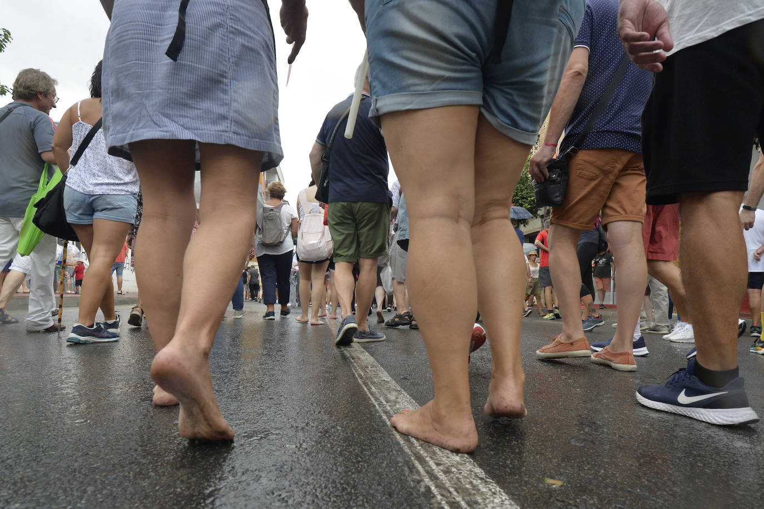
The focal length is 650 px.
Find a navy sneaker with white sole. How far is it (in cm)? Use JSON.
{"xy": [699, 398], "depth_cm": 158.6}
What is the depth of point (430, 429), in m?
1.398
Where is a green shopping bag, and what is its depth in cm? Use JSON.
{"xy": [28, 224], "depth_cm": 327.1}
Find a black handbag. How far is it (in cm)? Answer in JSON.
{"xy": [561, 161], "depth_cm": 233.3}
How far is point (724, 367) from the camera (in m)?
1.578
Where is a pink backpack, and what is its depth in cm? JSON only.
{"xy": [312, 234], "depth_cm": 439.0}
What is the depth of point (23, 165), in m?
3.462
